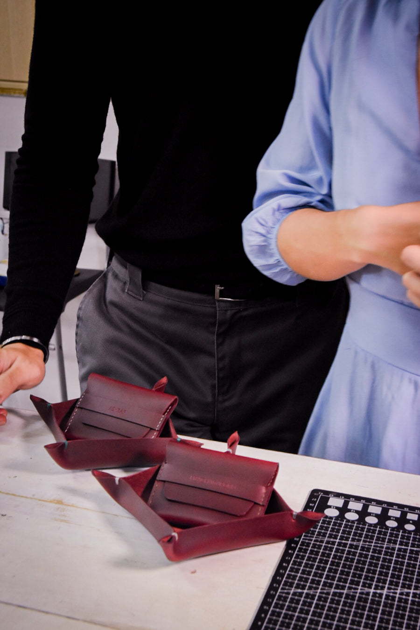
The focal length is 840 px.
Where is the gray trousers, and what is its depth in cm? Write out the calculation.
Location: (216, 351)
Edges: (78, 325), (325, 374)
Size in pixels = sqrt((325 - 78)^2 + (374 - 325)^2) = 252 px
Real size: about 34.0 cm
Depth = focal length * real size / size in pixels = 840 * 34.0 / 252 = 113.3 cm
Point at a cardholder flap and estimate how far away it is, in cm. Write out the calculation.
Location: (219, 472)
Edges: (165, 461), (273, 484)
Size in pixels = sqrt((273 - 165)^2 + (484 - 461)^2) = 110 px
Real size: about 10.9 cm
Depth = focal length * real size / size in pixels = 840 * 10.9 / 110 = 83.2 cm
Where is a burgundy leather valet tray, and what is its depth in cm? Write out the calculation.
Location: (207, 502)
Edges: (100, 483), (321, 517)
Size in pixels = sqrt((321 - 100)^2 + (517 - 483)^2) = 224 px
Real size: about 21.7 cm
Depth = focal length * real size / size in pixels = 840 * 21.7 / 224 = 81.4 cm
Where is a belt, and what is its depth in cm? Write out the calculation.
Location: (221, 288)
Edges: (115, 257), (295, 295)
Size in pixels = sqrt((295 - 115)^2 + (295 - 257)^2) = 184 px
Real size: about 24.2 cm
Depth = focal length * real size / size in pixels = 840 * 24.2 / 184 = 110.5 cm
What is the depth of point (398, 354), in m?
0.939
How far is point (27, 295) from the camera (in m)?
1.106
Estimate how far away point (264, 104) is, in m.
1.060
